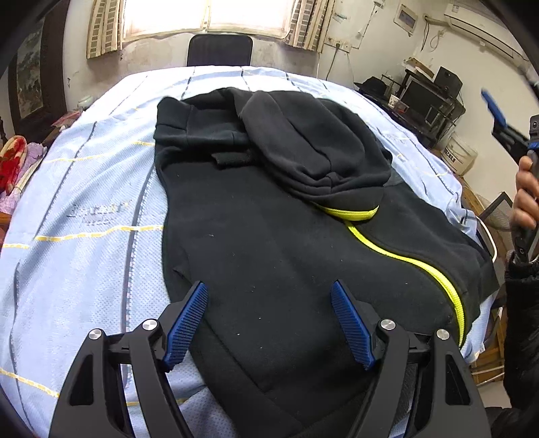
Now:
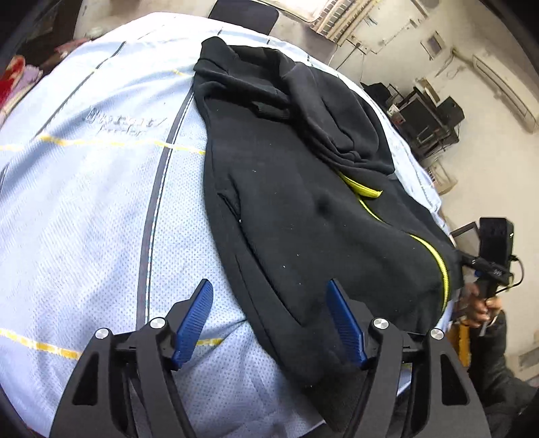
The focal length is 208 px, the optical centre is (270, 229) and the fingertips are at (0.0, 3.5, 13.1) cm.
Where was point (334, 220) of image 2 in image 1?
[306, 269]
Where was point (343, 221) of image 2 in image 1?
[319, 268]
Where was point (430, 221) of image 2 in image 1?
[443, 224]
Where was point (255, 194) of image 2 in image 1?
[210, 262]
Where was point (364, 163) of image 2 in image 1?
[345, 183]
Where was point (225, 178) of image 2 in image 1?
[179, 252]
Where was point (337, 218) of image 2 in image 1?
[311, 266]
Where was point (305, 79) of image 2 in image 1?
[263, 109]
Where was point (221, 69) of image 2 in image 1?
[177, 129]
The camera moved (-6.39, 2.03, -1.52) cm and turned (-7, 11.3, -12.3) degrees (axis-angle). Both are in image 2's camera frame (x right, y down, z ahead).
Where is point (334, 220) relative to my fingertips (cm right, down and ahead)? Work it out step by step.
In image 1: (306, 269)
Lens distortion: small
Without the rotation = (306, 269) rotated by (7, -11.3, 12.3) degrees = (258, 245)
Shift in x = 258 - 334 = -76 px
Pixels from centre = 258 - 270 = -12 px
Depth = (focal length · move right - pixels from centre · move ahead) / shift = (208 · (-6.39) - (-12) · (-1.52)) / (-76) = (-1329.12 - 18.24) / (-76) = -1347.36 / (-76) = 17.7 cm
Right of the camera = (x - centre x) · depth / focal length = (334 - 270) · 17.7 / 208 = 5.4 cm
Down from the camera = (y - centre y) · depth / focal length = (220 - 229) · 17.7 / 208 = -0.8 cm
Offset = (right, down, depth) - fingertips = (5.4, -0.8, 17.7) - (0.0, 3.5, 13.1) = (5.4, -4.3, 4.6) cm
Between the fingers? no
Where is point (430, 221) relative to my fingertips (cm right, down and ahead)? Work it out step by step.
In image 1: (443, 224)
Lens distortion: too large to triangulate
Estimated depth ≈ 23.1 cm
Right of the camera ≈ 22.8 cm
Down from the camera ≈ -1.1 cm
Offset = (right, down, depth) - fingertips = (22.8, -1.1, 23.1) - (0.0, 3.5, 13.1) = (22.8, -4.6, 10.0) cm
Between the fingers? no
